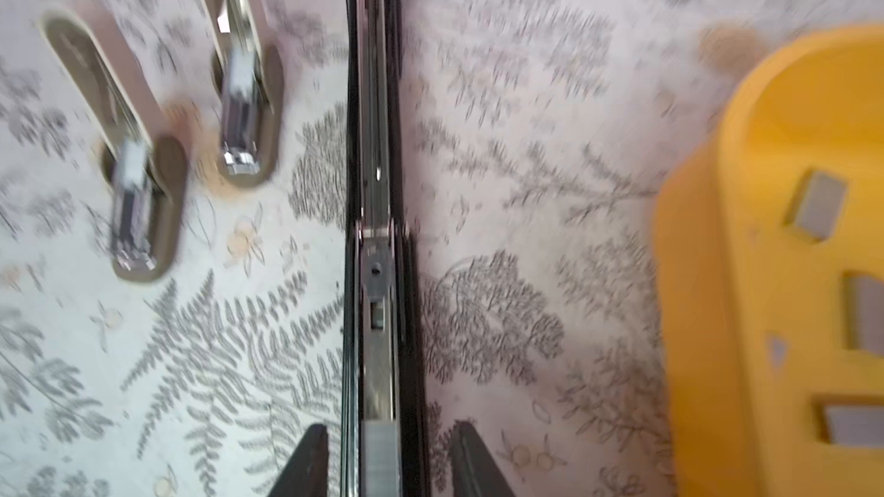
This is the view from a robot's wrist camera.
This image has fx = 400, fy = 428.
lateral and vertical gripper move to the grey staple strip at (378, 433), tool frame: 0.1 inches to the left, then 1.4 inches down
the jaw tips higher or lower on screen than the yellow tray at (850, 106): lower
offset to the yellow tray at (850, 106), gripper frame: 6.7 inches to the right, then 2.3 inches up, then 3.3 inches forward
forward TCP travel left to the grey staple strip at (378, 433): 1.2 inches
